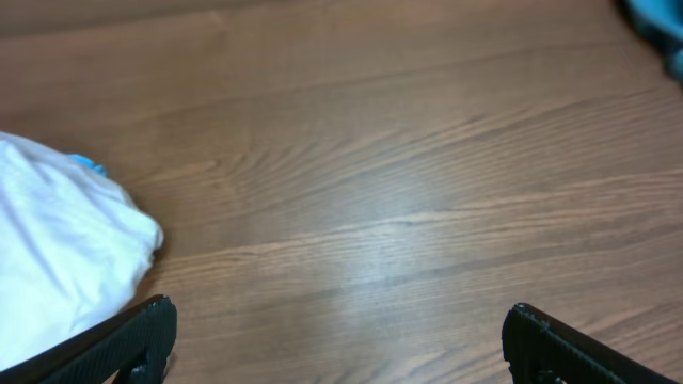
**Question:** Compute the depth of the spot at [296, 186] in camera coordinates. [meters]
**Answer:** 0.451 m

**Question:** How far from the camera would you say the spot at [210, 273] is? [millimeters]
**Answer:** 418 mm

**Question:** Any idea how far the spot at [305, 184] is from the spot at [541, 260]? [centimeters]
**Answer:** 31.2 cm

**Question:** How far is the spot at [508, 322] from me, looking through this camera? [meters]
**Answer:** 0.095 m

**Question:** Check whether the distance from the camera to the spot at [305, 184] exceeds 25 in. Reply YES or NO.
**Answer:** NO

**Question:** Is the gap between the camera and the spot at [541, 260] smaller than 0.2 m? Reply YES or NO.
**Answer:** NO

